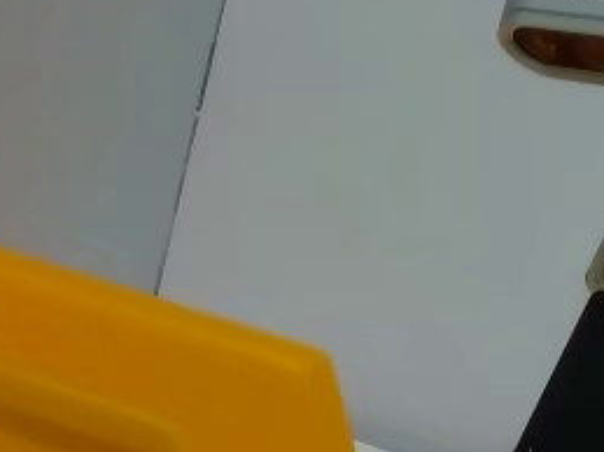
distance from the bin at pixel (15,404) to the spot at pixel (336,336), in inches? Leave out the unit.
18.6
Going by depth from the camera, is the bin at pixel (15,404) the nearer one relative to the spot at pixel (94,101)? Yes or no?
yes
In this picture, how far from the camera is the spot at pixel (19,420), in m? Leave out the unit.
0.423
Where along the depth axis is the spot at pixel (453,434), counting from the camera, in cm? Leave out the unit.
86.4
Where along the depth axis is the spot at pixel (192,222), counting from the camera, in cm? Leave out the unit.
89.9
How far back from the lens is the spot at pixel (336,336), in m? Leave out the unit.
0.880
